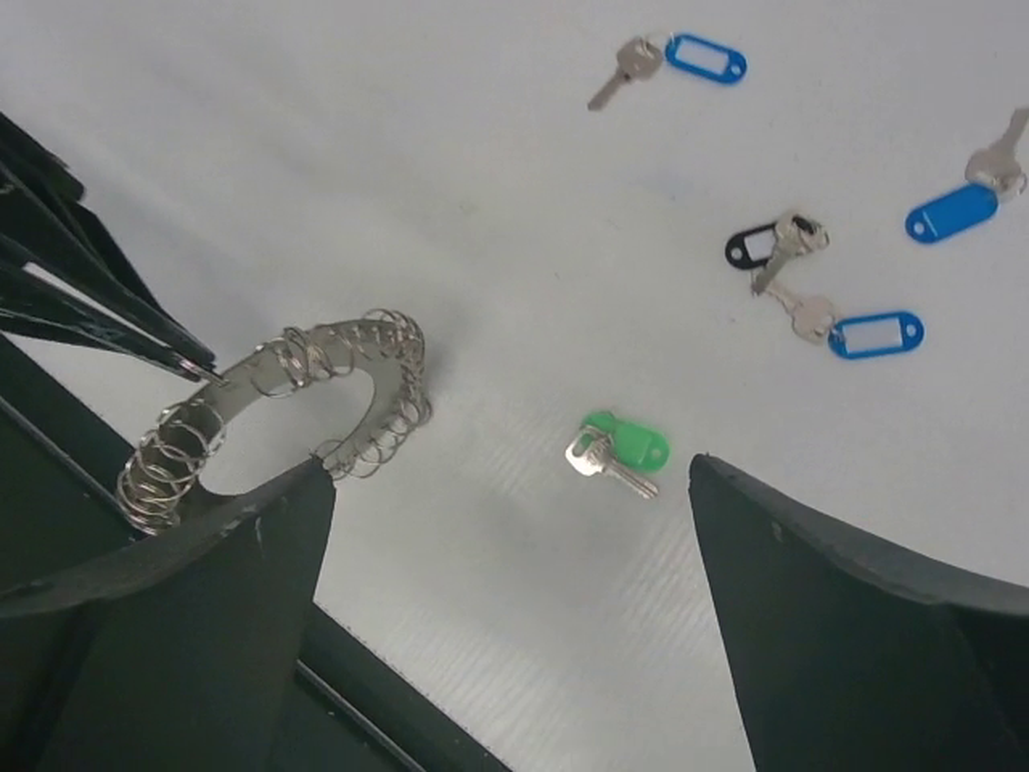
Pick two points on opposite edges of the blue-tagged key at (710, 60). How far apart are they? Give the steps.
Physical span ≈ 4.8 cm
Opposite edges: (666, 46), (745, 72)
Apparent span = √((745 - 666)² + (72 - 46)²) = 83 px
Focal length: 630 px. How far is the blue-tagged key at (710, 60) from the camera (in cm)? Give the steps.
Depth = focal length × physical span / apparent span = 630 × 4.8 / 83 = 36.4 cm
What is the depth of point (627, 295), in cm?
34.8
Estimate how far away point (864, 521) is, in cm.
31.9
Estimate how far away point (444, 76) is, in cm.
37.9
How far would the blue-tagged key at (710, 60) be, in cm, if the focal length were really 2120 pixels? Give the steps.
Depth = focal length × physical span / apparent span = 2120 × 4.8 / 83 = 122.6 cm
